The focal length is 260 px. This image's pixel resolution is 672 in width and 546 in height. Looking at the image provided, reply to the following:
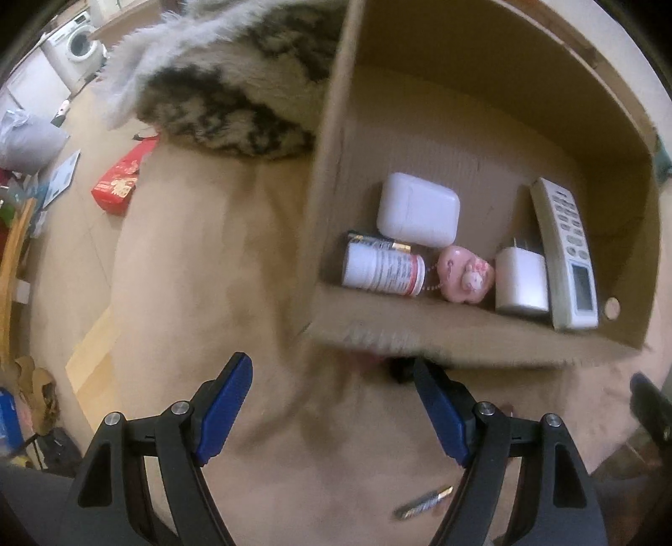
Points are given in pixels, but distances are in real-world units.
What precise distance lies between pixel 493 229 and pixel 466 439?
160mm

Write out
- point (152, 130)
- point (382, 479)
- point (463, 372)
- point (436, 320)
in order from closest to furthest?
point (436, 320), point (382, 479), point (463, 372), point (152, 130)

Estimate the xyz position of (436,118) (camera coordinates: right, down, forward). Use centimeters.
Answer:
(7.7, -12.5, 15.3)

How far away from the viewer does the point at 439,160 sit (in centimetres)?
15.9

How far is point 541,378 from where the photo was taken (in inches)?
6.24

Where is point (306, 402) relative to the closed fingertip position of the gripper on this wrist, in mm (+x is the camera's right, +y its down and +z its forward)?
(-16, 35, 11)

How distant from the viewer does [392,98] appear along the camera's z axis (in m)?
0.15

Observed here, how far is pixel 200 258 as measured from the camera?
6.08 inches

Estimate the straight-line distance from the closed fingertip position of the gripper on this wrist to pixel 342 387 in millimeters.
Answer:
30

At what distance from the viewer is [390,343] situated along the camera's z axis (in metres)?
0.07

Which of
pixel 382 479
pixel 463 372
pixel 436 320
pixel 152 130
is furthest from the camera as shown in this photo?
pixel 152 130

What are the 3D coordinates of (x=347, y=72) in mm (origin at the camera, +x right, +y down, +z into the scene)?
(4, -66, 60)

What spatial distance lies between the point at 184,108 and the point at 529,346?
0.866 ft

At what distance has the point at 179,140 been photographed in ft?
0.58

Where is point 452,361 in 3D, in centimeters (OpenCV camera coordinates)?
(3.8, 2.4, 7.4)

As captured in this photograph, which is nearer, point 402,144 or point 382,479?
point 382,479

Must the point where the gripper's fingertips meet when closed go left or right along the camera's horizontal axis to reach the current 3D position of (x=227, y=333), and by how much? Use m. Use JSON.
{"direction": "left", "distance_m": 0.064}

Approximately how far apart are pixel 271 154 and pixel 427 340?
166 mm

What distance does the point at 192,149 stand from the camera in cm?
17.4

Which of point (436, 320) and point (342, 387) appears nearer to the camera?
point (436, 320)

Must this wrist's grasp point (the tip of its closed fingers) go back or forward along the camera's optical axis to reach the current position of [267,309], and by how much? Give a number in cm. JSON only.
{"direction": "forward", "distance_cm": 2.1}

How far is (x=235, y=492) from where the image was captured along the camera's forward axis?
0.12m

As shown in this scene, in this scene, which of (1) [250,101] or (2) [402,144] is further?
(2) [402,144]

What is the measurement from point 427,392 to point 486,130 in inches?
7.79

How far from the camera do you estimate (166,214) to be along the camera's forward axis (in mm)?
160

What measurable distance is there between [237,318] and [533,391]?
0.777ft

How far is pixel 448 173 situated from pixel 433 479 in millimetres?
218
